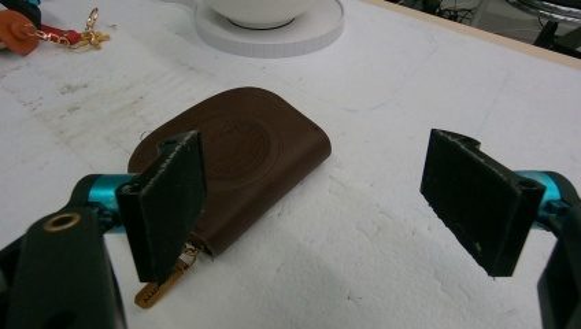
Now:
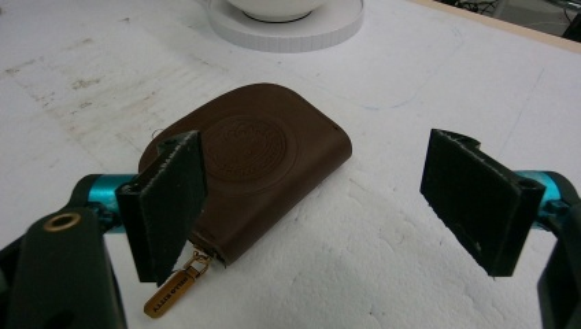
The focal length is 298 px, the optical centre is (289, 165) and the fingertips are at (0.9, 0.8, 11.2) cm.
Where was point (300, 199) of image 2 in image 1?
[283, 195]
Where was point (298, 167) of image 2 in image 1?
[279, 165]
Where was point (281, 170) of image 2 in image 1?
[264, 168]
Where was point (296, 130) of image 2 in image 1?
[278, 131]
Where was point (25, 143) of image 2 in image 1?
[13, 146]
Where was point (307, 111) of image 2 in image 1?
[289, 113]
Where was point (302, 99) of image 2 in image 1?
[284, 102]
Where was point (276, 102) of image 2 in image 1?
[259, 104]
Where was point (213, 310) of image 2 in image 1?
[201, 300]
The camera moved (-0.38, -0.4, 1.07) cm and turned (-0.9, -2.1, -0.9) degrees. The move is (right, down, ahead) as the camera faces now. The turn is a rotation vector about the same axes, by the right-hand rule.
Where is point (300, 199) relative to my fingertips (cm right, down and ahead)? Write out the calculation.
Same point in image 1: (283, 195)
Lens distortion: small
Corrected for the turn = (283, 195) rotated by (0.9, 2.1, 0.9) degrees = (293, 190)
Disparity in y = 190 - 199 = -9 px, too small to triangulate
Depth by eye: about 16.3 cm
Right of the camera = (x - centre x) * depth / focal length = (300 - 289) * 16.3 / 298 = 0.6 cm
Down from the camera = (y - centre y) * depth / focal length = (199 - 165) * 16.3 / 298 = 1.9 cm
From the fingertips = (right, down, depth) - fingertips = (0.6, 1.9, 16.3) - (0.9, 0.8, 11.2) = (-0.3, 1.1, 5.1) cm
Between the fingers? no
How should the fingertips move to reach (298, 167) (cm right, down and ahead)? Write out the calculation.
Same point in image 1: (279, 165)
Lens distortion: small
Corrected for the turn = (279, 165) rotated by (0.9, 2.1, 0.9) degrees = (290, 160)
Disparity in x = 290 - 298 = -8 px, too small to triangulate
Depth by eye: about 15.8 cm
Right of the camera = (x - centre x) * depth / focal length = (298 - 289) * 15.8 / 298 = 0.5 cm
Down from the camera = (y - centre y) * depth / focal length = (167 - 165) * 15.8 / 298 = 0.1 cm
From the fingertips = (right, down, depth) - fingertips = (0.5, 0.1, 15.8) - (0.9, 0.8, 11.2) = (-0.4, -0.7, 4.6) cm
Between the fingers? no
